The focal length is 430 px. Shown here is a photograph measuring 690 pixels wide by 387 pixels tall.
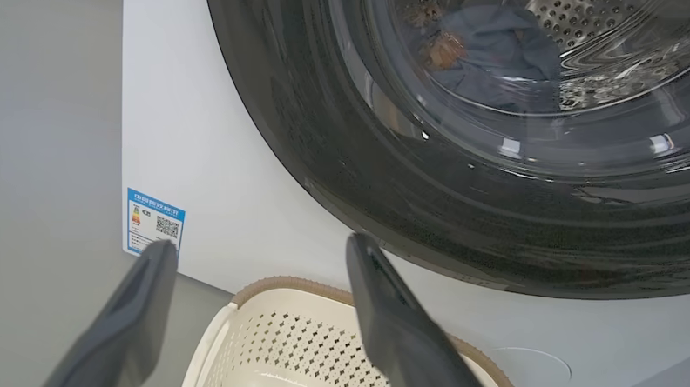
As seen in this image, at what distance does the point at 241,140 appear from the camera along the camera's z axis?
0.340 metres

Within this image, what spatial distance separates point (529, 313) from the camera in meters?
0.431

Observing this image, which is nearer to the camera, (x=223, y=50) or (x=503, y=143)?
(x=223, y=50)

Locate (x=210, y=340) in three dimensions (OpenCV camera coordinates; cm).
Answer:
(-10.6, 11.6, 32.7)

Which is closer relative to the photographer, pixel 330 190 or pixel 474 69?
pixel 330 190

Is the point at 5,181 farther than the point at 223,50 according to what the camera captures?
Yes

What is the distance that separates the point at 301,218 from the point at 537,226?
18.5cm

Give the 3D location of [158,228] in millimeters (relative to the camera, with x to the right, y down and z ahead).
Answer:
(-203, 39, 441)

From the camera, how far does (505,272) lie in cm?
34.7

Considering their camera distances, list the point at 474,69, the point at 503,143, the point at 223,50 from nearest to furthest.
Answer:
the point at 223,50 → the point at 503,143 → the point at 474,69

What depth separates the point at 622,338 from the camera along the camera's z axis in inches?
17.02

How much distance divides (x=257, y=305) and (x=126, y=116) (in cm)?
21.2

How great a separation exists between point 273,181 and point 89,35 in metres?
0.682

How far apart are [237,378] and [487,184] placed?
0.325 m

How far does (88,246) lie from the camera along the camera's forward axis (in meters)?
0.487

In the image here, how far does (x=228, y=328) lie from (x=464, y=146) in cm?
24.3

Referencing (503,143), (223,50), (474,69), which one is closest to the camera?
(223,50)

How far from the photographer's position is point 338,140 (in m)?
0.297

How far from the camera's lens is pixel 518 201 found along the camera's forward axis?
1.063ft

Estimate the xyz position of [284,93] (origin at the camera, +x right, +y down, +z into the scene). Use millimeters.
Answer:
(-40, -66, 276)

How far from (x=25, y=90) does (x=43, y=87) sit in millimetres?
29

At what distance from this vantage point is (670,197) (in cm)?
31.0

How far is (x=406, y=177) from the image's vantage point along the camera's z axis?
12.41 inches
